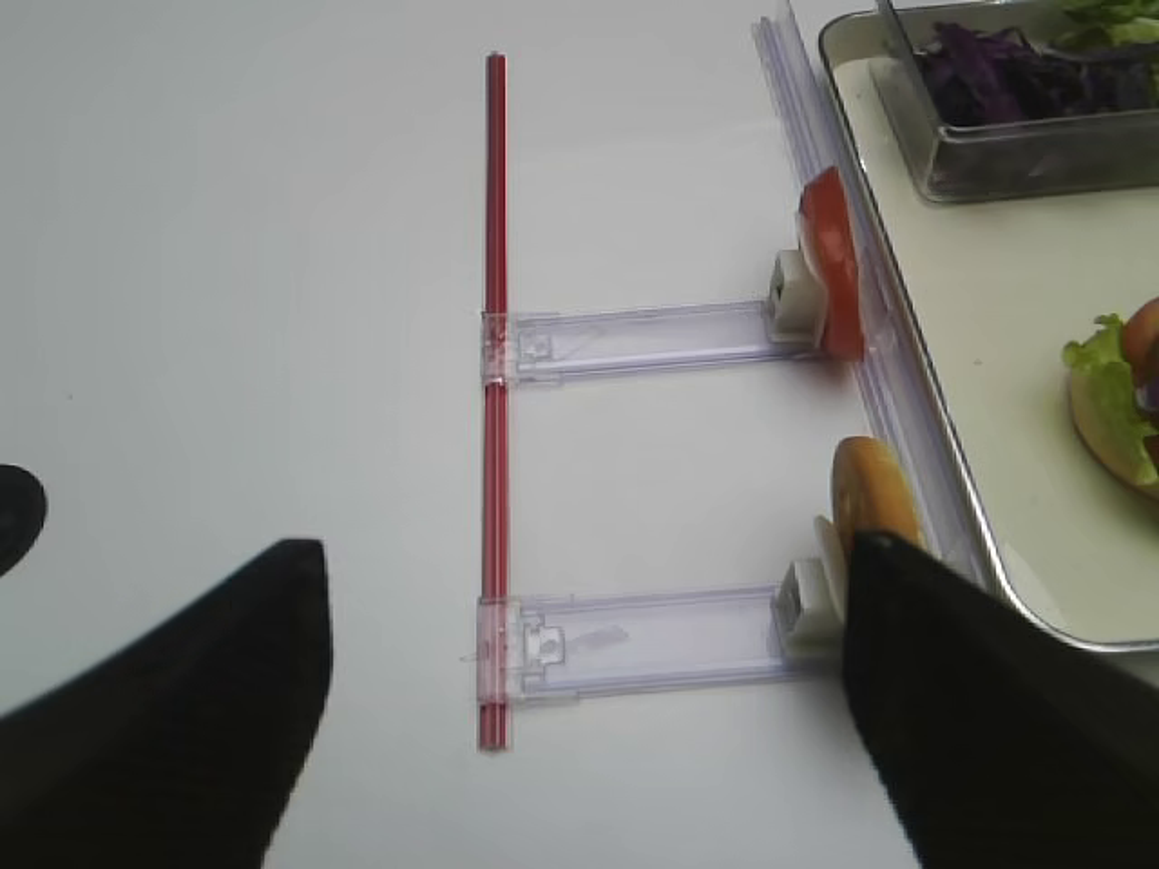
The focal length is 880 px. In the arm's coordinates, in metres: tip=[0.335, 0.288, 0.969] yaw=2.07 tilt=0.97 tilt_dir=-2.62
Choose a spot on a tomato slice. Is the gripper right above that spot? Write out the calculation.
Tomato slice: at (826, 234)
Where the gripper would land: (608, 833)
Offset right in the image ≈ 0.096 m
Offset up in the image ≈ 0.210 m
Image right, in the arm's axes = (cos(yaw), sin(yaw)) = (cos(2.07), sin(2.07)) = (-0.479, 0.878)
Image up, in the arm's axes = (-sin(yaw), cos(yaw)) = (-0.878, -0.479)
Move = offset right * image right + offset up * image up = 0.096 * (-0.479, 0.878) + 0.210 * (-0.878, -0.479) = (-0.230, -0.016) m
Target = tip + move = (0.335, 0.288) + (-0.230, -0.016) = (0.105, 0.272) m
Distance to move = sqrt((-0.230)^2 + (-0.016)^2) = 0.231 m
Lined up (within 0.02 m)? 0.231 >= 0.02, so no
